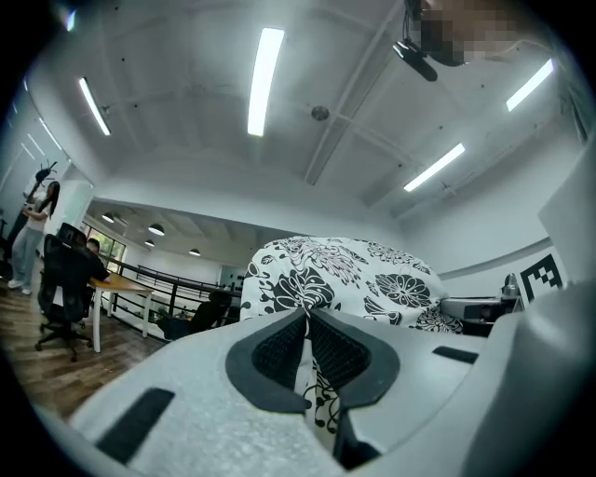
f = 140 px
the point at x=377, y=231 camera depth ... 2.85 meters.
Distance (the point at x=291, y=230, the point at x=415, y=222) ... 3.06 meters.
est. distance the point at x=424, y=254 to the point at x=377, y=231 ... 1.26 meters.
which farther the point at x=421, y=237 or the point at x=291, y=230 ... The point at x=421, y=237.
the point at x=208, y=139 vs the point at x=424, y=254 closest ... The point at x=208, y=139.
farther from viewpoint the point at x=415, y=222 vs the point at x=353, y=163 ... The point at x=415, y=222.
